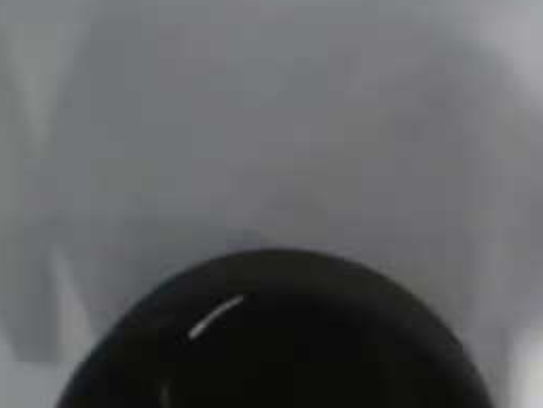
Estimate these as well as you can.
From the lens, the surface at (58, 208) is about 6 in away.
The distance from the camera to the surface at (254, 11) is 5 in.
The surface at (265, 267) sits 5 in from the camera.
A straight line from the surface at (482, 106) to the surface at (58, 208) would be 2 in long.
